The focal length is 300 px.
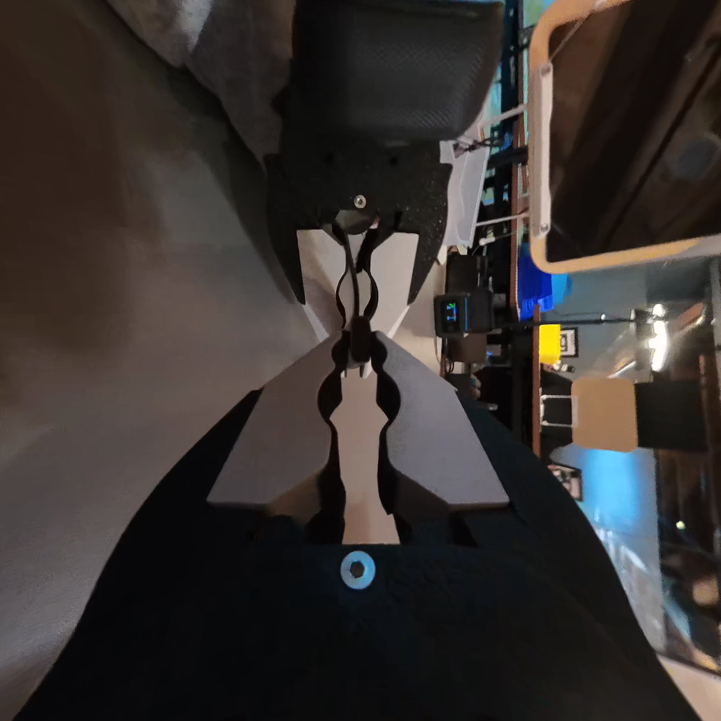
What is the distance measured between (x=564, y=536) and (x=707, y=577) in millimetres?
4421

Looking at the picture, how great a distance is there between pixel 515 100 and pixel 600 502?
12.120 ft

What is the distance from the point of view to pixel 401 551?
0.052 metres

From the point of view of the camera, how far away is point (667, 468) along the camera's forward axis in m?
2.921

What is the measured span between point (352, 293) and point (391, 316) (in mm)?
100

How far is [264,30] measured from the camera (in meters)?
0.131

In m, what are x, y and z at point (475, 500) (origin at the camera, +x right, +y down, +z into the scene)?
(0.024, 0.030, 0.065)

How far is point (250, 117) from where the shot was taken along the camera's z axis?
164mm

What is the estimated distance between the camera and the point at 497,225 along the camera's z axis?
1908mm

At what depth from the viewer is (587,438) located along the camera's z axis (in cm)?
144.9

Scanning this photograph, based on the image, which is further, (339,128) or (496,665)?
(339,128)

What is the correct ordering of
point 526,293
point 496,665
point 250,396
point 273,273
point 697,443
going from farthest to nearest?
point 526,293 > point 697,443 > point 273,273 > point 250,396 > point 496,665

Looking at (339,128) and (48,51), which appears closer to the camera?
(339,128)

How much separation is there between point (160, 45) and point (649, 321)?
73.38 inches

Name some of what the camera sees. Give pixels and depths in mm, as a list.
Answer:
- grey sleeve [234,58]: 142 mm

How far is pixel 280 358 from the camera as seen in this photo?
8.52 inches

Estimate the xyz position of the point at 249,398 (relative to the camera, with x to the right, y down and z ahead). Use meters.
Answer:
(-0.034, 0.012, 0.093)

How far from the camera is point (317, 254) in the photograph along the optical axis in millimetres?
161
